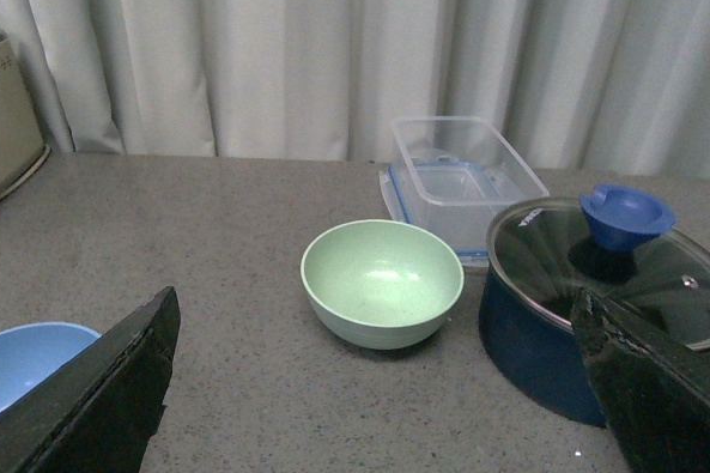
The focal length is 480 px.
How far across, left or right, is the blue bowl at [4, 371] from the jaws? 0.242 m left
Sideways distance, fingertips to the green bowl at [382, 282]? 0.043 m right
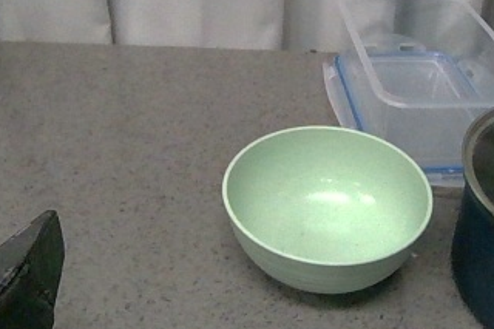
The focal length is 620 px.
How far across, left or right, is the green bowl at [329, 207] from the jaws? 0.046 m right
